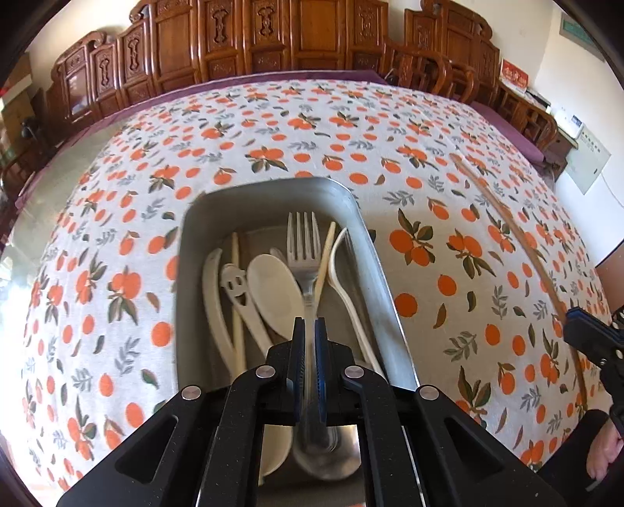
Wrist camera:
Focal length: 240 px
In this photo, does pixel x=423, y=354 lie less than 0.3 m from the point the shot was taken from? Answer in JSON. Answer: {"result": true}
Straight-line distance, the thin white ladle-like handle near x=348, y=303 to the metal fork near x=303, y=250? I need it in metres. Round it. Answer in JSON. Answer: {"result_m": 0.06}
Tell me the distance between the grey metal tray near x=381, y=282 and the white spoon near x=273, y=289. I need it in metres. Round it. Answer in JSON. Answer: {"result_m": 0.07}
